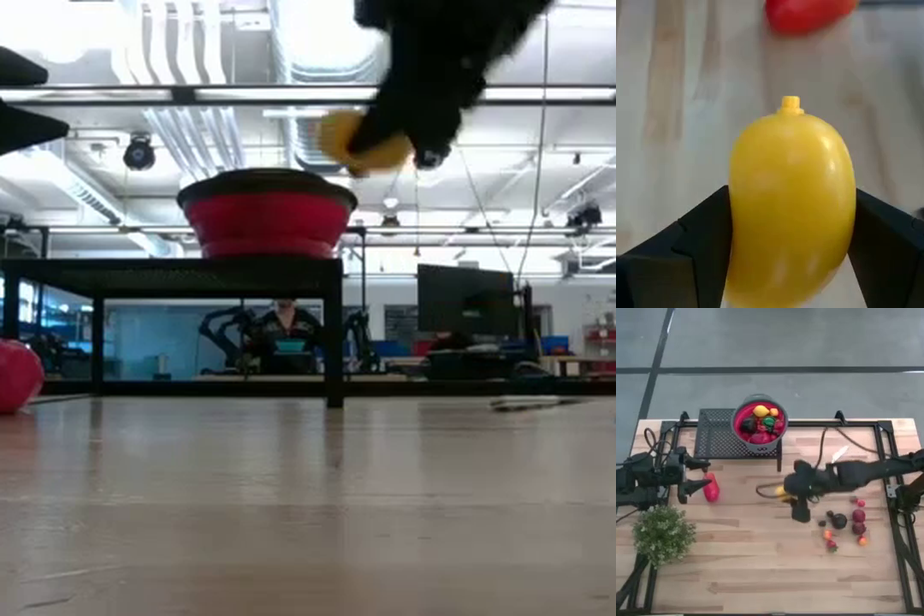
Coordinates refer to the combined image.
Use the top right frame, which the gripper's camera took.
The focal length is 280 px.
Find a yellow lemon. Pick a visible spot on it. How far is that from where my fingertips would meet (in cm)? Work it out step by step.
Where the fingertips would meet: at (791, 200), depth ≈ 10.9 cm
Yellow lemon: at (790, 201), depth ≈ 7.9 cm
Forward = object depth − fingertip depth = 7.9 − 10.9 = -3.0 cm
Right of the fingertips ≈ -0.3 cm
Down from the fingertips ≈ -0.5 cm
Straight-line distance = √(forward² + right² + down²) = √((-3.0)² + (-0.3)² + (-0.5)²) = 3.1 cm
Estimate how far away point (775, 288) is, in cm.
8.5
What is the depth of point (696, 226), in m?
0.07
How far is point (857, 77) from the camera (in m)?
0.34
